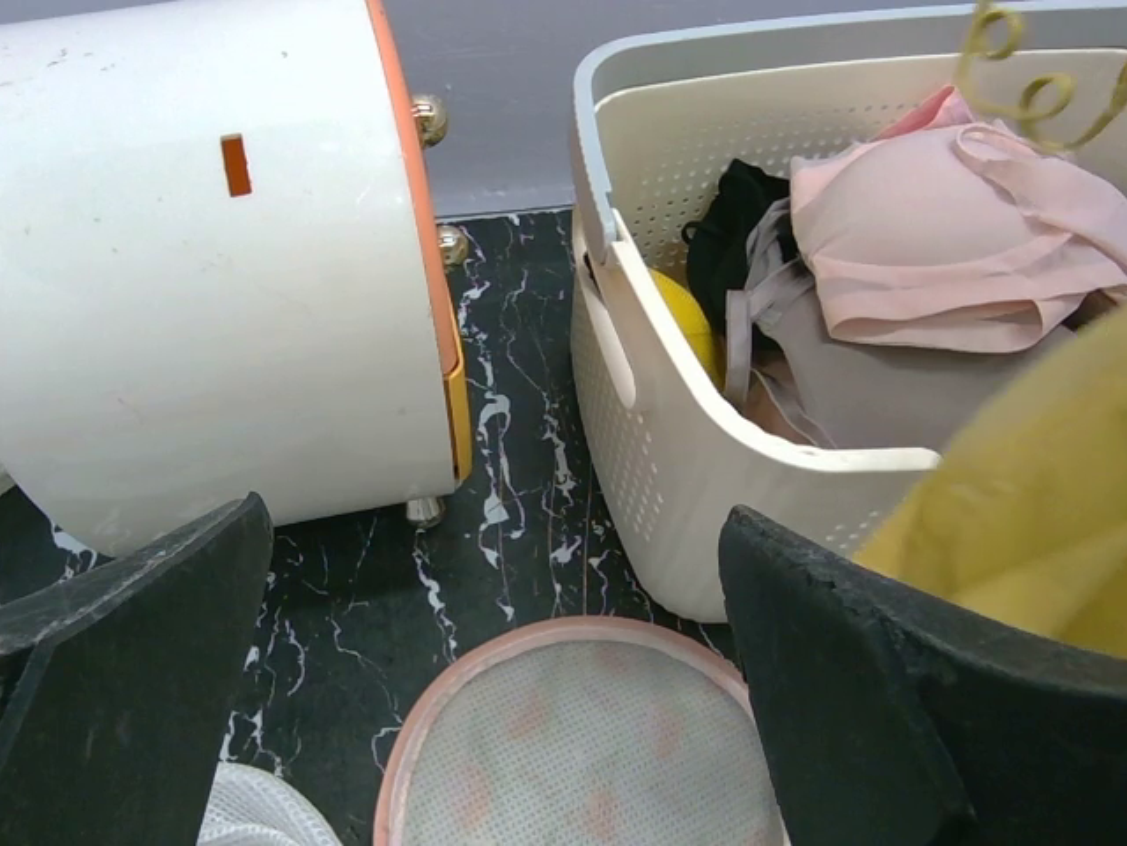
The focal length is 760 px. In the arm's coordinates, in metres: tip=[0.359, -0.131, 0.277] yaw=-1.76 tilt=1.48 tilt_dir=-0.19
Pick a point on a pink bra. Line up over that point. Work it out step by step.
Pink bra: pixel (962, 237)
Where the gripper would land: (480, 780)
Offset right in the image ~ 0.219 m
Offset up in the image ~ 0.205 m
Image right, in the arm's axes = (cos(yaw), sin(yaw)) = (cos(-1.76), sin(-1.76)) = (-0.188, -0.982)
Image up, in the arm's axes = (-sin(yaw), cos(yaw)) = (0.982, -0.188)
Move = offset right * image right + offset up * image up = 0.219 * (-0.188, -0.982) + 0.205 * (0.982, -0.188) = (0.160, -0.254) m
Target = tip + move = (0.359, -0.131) + (0.160, -0.254) = (0.519, -0.385) m
Distance to move = sqrt(0.160**2 + (-0.254)**2) = 0.300 m
Lined up already (within 0.02 m)? 0.300 >= 0.02, so no
